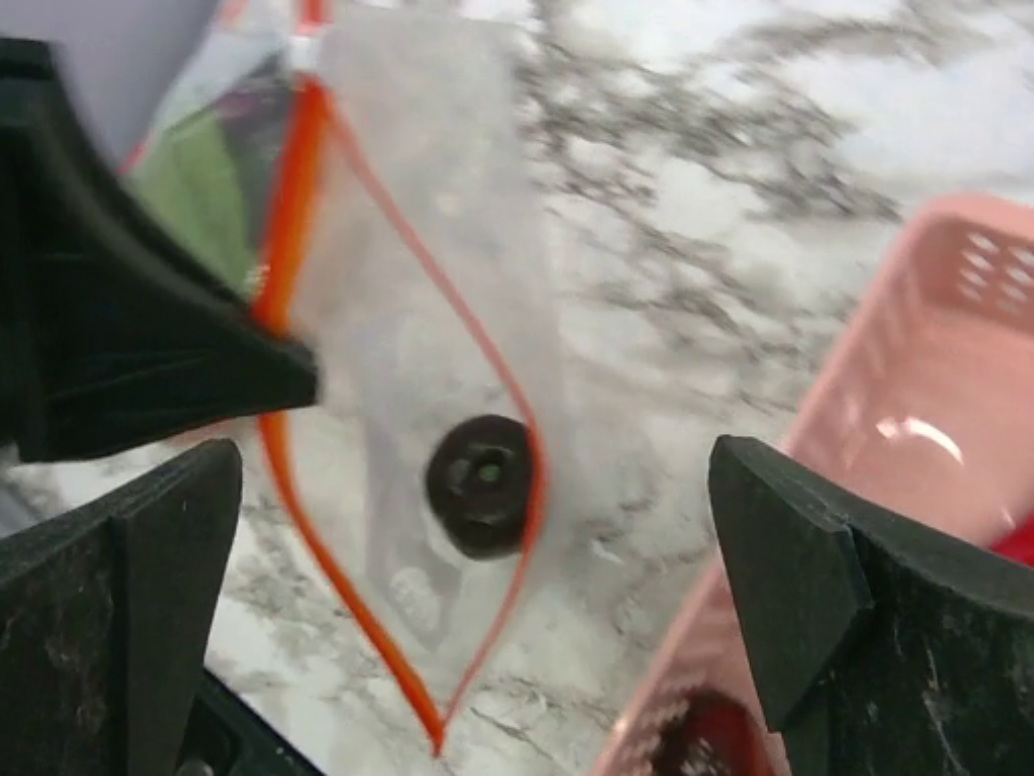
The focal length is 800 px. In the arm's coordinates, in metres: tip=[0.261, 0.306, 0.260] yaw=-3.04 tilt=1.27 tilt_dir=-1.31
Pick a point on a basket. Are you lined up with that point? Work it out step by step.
Basket: at (988, 370)
Where the gripper would land if it went straight down: (737, 559)
Error right in the image ≈ 0.113 m
Error up in the image ≈ 0.069 m
Image right, in the arm's axes = (cos(yaw), sin(yaw)) = (cos(-3.04), sin(-3.04)) = (-0.995, -0.101)
Image up, in the arm's axes = (-sin(yaw), cos(yaw)) = (0.101, -0.995)
Move = error right × image right + error up × image up = 0.113 × (-0.995, -0.101) + 0.069 × (0.101, -0.995) = (-0.105, -0.080) m
Goal = tip + move = (0.261, 0.306) + (-0.105, -0.080) = (0.156, 0.226) m
Distance to move = √((-0.105)² + (-0.080)²) = 0.132 m
Lined up (within 0.02 m)? 0.132 ≥ 0.02, so no
